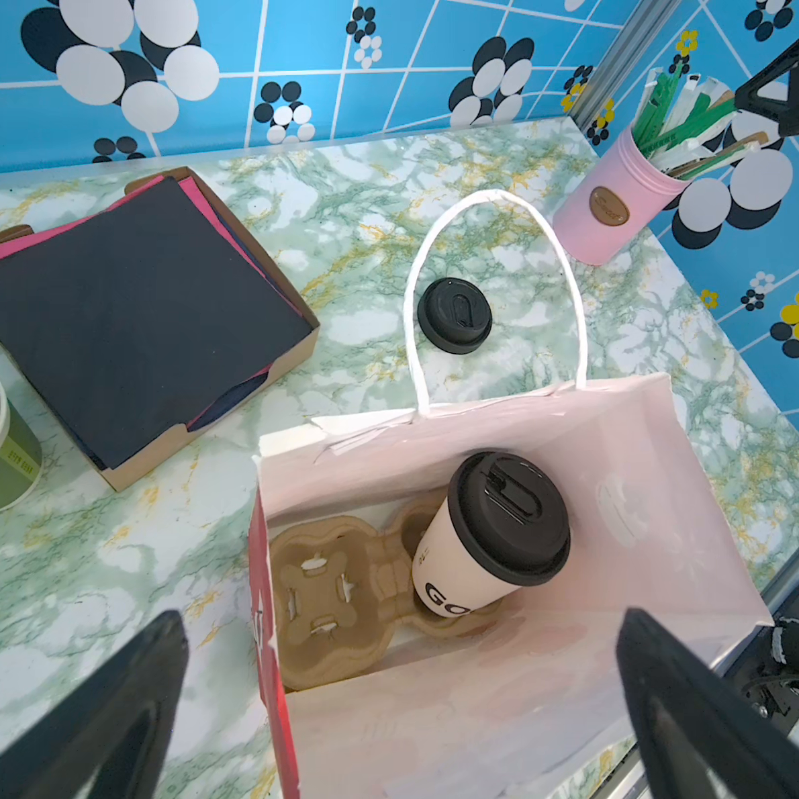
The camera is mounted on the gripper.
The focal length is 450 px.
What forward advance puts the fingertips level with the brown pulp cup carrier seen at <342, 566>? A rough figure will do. 7 inches
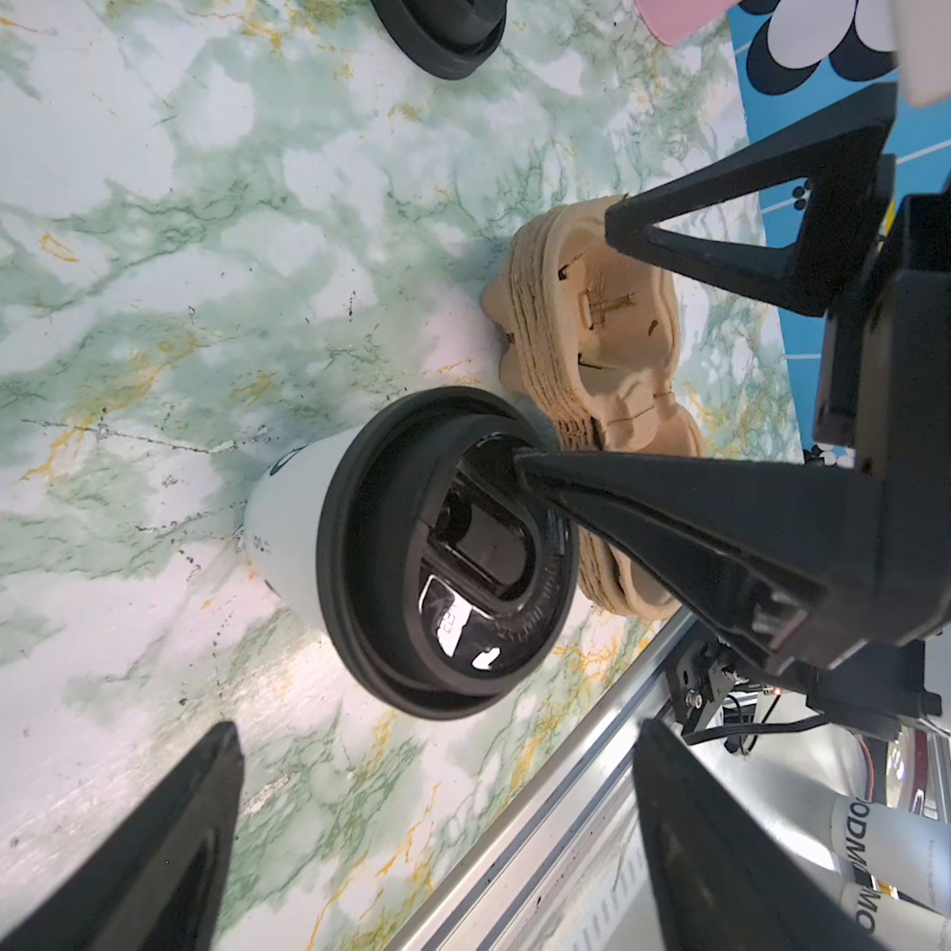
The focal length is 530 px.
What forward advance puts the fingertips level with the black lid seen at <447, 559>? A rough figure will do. 2 inches
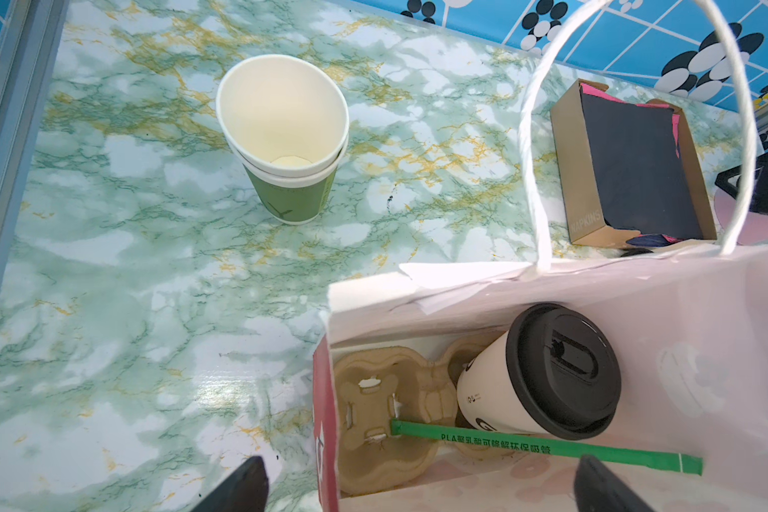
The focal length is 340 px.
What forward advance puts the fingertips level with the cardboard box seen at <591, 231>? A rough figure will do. 14 inches
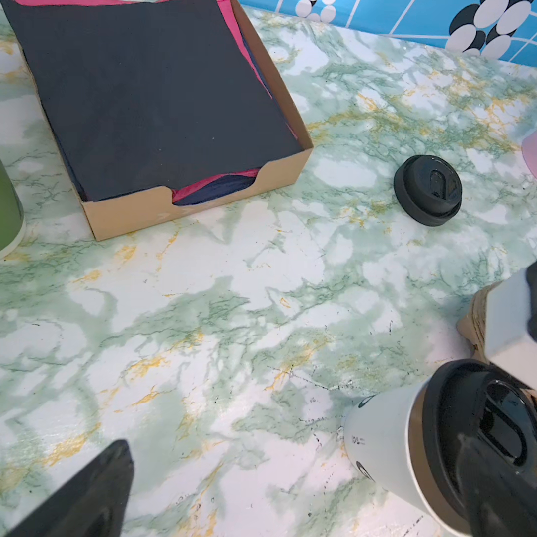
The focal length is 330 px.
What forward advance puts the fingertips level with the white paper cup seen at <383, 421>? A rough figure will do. 4 inches
